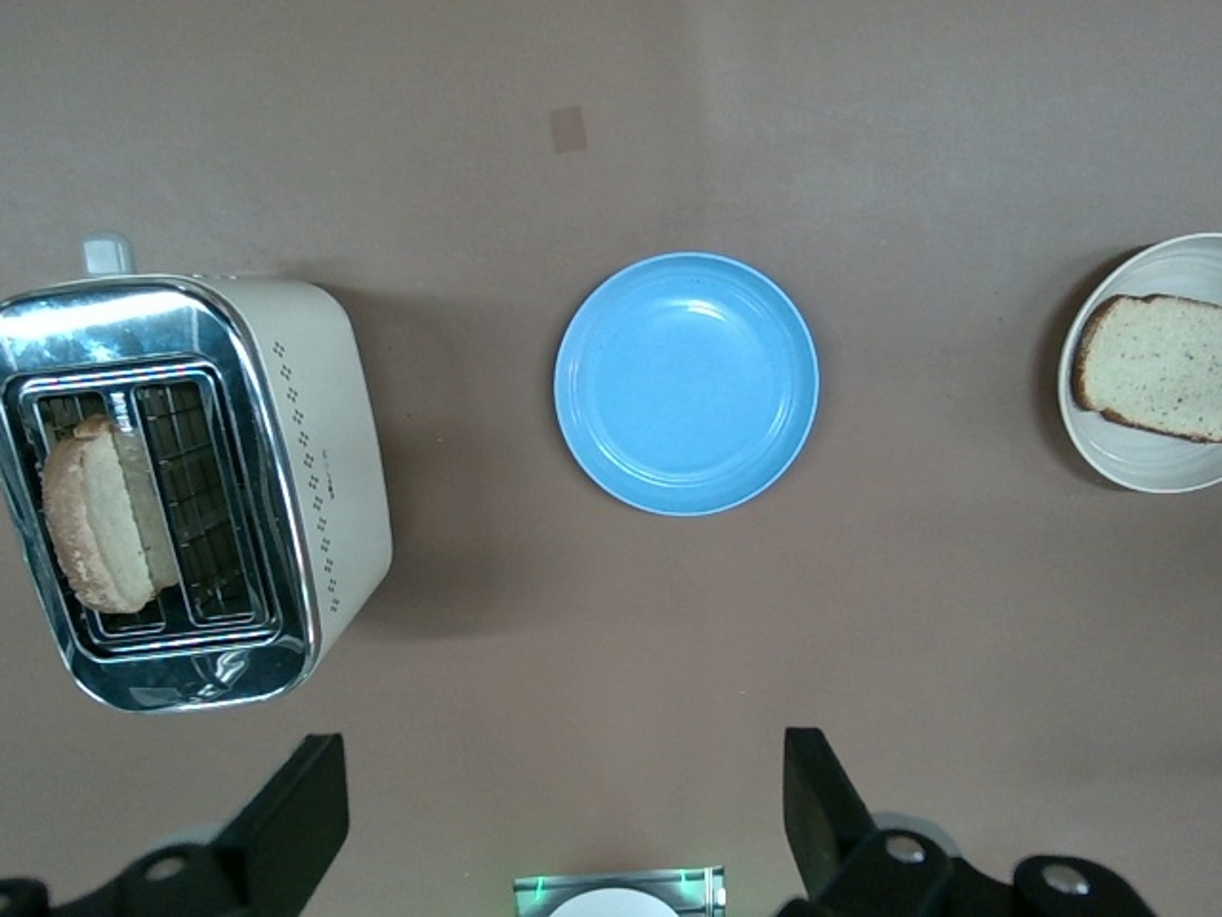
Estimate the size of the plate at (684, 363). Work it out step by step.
Real size: about 20.0 cm
Opposite edges: (554, 383), (818, 383)
Size in pixels = 818 - 554 = 264 px
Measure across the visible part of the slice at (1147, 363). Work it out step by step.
Real size: about 10.2 cm
Opposite edges: (1147, 297), (1147, 428)
Size in pixels = 428 - 297 = 131 px
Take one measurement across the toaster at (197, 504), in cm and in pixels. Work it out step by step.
Real size: about 24.6 cm
Opposite edges: (159, 275), (230, 704)
Size in pixels = sqrt((230 - 159)^2 + (704 - 275)^2) = 435 px
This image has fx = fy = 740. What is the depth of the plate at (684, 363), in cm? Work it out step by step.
Depth = focal length * real size / size in pixels = 740 * 20.0 / 264 = 56.1 cm
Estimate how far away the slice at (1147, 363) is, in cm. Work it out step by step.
Depth = focal length * real size / size in pixels = 740 * 10.2 / 131 = 57.6 cm
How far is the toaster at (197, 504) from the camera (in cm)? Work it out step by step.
Depth = focal length * real size / size in pixels = 740 * 24.6 / 435 = 41.8 cm
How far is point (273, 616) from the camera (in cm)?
42.4
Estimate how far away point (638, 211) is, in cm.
54.7
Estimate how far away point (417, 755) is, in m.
0.65
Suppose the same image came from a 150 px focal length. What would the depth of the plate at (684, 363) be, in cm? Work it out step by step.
Depth = focal length * real size / size in pixels = 150 * 20.0 / 264 = 11.4 cm
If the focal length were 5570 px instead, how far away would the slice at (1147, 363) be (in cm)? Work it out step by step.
Depth = focal length * real size / size in pixels = 5570 * 10.2 / 131 = 433.7 cm
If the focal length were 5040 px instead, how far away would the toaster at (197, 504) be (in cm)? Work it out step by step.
Depth = focal length * real size / size in pixels = 5040 * 24.6 / 435 = 285.0 cm
